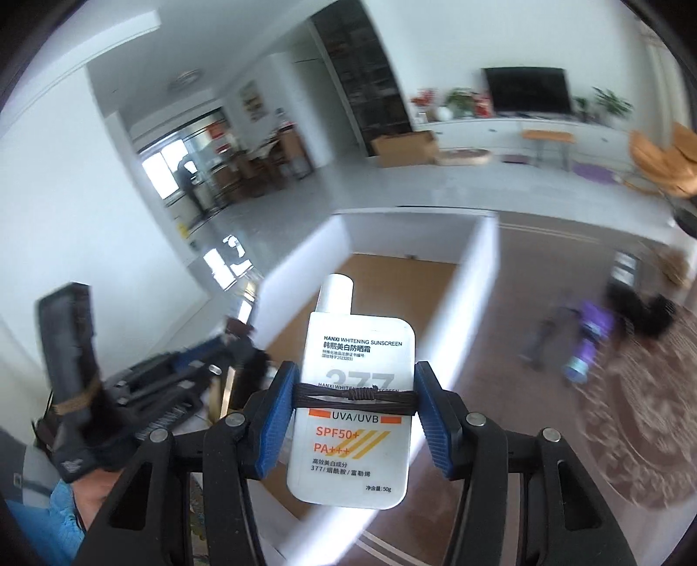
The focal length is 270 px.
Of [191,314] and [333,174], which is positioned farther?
[333,174]

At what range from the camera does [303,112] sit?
332.9 centimetres

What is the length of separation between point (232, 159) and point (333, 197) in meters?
2.704

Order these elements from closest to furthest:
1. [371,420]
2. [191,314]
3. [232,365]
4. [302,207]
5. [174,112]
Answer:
[371,420] → [232,365] → [191,314] → [302,207] → [174,112]

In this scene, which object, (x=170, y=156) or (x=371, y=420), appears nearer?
(x=371, y=420)

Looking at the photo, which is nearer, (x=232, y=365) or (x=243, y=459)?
(x=243, y=459)

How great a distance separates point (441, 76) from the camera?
1.998 m

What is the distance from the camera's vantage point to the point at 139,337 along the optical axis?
1.503 m

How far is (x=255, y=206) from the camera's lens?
12.149 ft

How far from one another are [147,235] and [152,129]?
3609 millimetres

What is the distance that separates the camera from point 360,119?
2898 mm

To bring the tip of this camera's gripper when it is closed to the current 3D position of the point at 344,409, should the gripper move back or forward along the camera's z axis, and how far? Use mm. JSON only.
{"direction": "back", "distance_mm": 27}

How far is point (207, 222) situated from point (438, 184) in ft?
12.623

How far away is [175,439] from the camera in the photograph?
66 mm

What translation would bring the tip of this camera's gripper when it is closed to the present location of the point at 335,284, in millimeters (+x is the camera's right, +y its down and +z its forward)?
(-10, -44, 2)

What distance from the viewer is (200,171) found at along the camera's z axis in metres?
3.977

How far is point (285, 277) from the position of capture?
452 millimetres

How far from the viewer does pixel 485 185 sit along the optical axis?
1810mm

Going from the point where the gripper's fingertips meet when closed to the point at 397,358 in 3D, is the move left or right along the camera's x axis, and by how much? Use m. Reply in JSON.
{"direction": "right", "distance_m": 0.018}

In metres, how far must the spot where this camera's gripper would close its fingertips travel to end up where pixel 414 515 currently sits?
0.196

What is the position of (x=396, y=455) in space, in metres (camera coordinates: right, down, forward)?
(0.017, 0.062, 0.093)

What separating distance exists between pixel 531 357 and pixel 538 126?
261.4 centimetres

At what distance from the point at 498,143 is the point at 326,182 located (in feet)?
7.063

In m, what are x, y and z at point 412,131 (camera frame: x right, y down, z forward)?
(0.692, -1.958, 2.629)

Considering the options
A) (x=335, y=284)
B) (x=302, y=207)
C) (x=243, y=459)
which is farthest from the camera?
(x=302, y=207)

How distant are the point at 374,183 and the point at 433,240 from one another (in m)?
2.423

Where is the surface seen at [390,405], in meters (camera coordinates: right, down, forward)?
(0.015, 0.042, 0.101)
